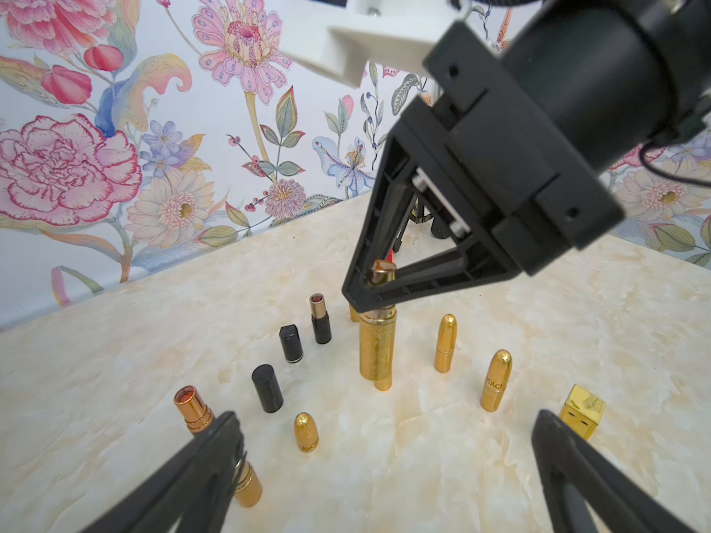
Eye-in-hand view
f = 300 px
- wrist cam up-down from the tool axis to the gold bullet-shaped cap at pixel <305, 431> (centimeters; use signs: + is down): +15.5
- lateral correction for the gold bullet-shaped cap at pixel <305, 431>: left
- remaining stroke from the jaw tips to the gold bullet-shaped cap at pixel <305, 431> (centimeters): 10.7
